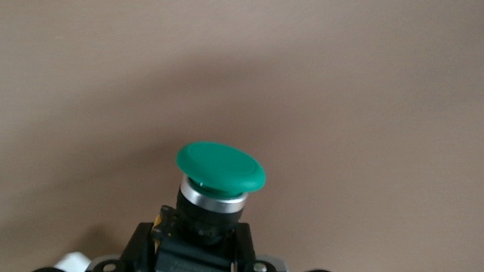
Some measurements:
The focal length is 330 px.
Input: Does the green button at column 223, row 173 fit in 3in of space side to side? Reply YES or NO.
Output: YES
